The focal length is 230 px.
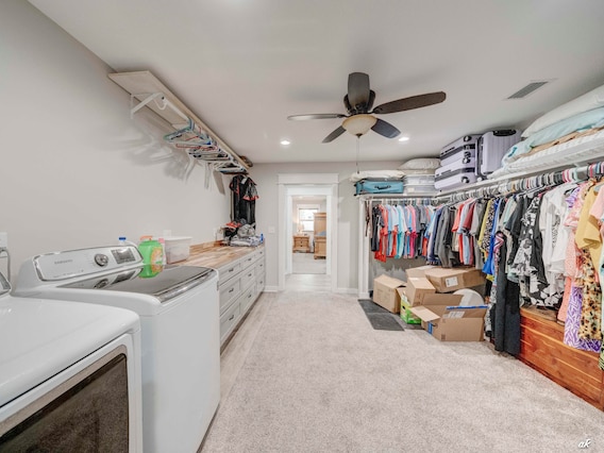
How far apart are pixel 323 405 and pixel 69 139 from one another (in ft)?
7.61

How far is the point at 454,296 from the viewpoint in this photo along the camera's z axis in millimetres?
2740

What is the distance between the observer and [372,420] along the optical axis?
1.48 meters

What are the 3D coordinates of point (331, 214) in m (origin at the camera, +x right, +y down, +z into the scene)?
(0.51, -0.22, 4.27)

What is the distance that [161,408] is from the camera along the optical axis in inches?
35.9

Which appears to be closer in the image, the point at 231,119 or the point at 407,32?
the point at 407,32

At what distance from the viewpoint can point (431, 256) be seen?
3.30 m

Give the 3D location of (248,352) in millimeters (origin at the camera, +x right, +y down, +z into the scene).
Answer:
(-526, 1202, 2157)

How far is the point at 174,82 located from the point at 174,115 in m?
0.30

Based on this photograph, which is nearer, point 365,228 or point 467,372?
point 467,372

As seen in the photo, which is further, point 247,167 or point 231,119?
point 247,167

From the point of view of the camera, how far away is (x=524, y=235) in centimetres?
205

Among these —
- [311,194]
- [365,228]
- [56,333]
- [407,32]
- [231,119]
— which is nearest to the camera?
[56,333]

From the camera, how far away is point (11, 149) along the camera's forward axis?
3.31 feet

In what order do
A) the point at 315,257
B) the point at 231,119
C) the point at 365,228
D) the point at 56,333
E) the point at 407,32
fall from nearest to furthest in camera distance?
the point at 56,333
the point at 407,32
the point at 231,119
the point at 365,228
the point at 315,257

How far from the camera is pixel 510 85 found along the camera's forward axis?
1.93 meters

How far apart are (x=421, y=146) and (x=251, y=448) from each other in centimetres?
372

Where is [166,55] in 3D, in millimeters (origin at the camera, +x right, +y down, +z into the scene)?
(-901, -1123, 1453)

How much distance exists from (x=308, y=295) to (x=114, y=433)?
3.43 meters

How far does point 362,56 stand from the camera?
1.56m

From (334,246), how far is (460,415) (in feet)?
9.09

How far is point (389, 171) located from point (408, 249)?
121 centimetres

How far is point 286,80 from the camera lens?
1.75 m
